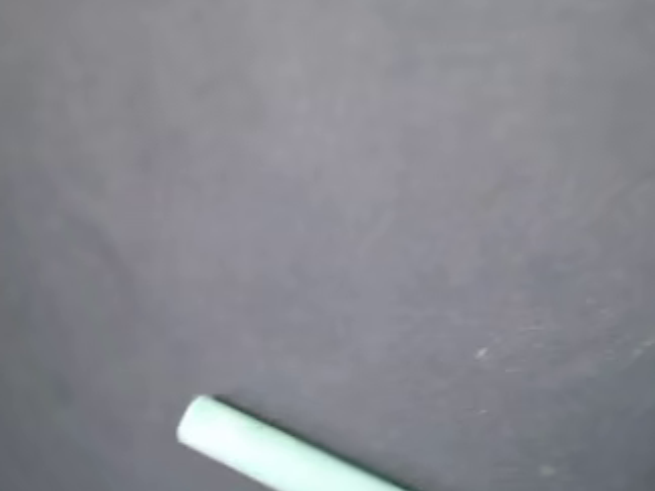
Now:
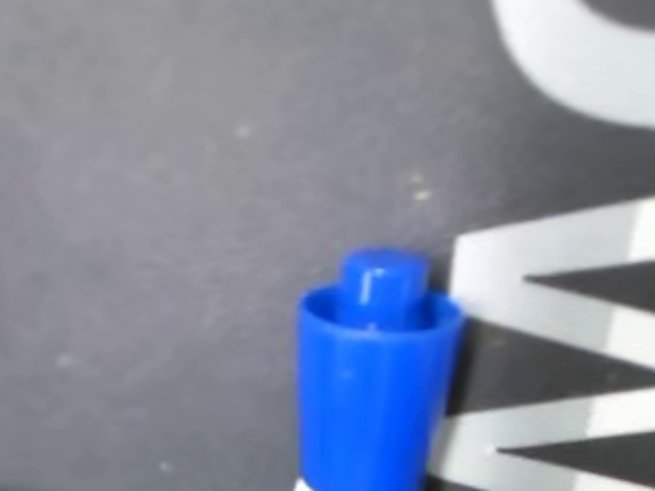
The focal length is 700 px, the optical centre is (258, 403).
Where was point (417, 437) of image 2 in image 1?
out of view
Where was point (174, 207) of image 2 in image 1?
[651, 233]
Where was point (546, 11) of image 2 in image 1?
out of view
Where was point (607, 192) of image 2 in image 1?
out of view
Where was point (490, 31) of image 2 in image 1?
out of view
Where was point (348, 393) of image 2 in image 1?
out of view
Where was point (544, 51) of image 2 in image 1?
out of view
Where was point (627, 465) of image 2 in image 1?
out of view
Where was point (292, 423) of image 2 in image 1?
out of view
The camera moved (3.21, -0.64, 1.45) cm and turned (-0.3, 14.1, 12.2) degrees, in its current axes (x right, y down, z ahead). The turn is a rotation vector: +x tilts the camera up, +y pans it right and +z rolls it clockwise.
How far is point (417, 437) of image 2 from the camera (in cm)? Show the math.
Same point in image 1: out of view, so can't triangulate
Depth ≈ 7.9 cm
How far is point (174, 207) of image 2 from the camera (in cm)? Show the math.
Same point in image 1: (651, 233)
Lens distortion: small
With the camera's turn undone = (651, 233) rotated by (0.3, -14.1, -12.2) degrees = (410, 190)
Shift in x = 410 - 174 = 236 px
Pixels from centre = 410 - 258 = 152 px
Depth = (focal length * move right - pixels from centre * move ahead) / shift = (700 * 3.21 - 152 * 1.45) / 236 = (2247 - 220.4) / 236 = 2026.6 / 236 = 8.6 cm
